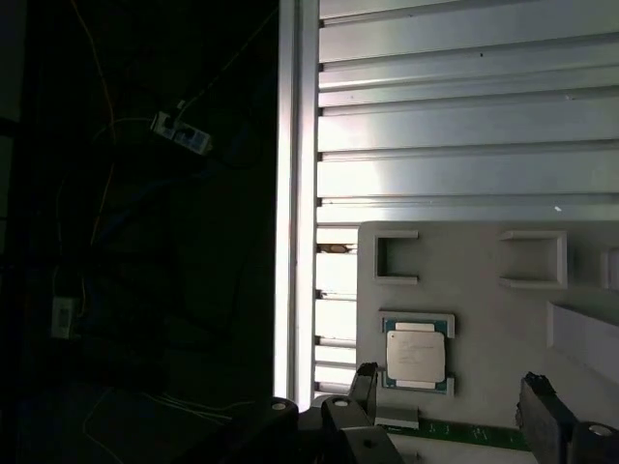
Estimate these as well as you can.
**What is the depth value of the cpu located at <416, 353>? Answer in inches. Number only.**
11

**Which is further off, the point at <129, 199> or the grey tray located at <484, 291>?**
point at <129, 199>

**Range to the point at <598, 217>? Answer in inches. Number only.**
11

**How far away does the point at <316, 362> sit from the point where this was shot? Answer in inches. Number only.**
13

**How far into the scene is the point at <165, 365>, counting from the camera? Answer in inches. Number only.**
50

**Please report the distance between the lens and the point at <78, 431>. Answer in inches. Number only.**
53

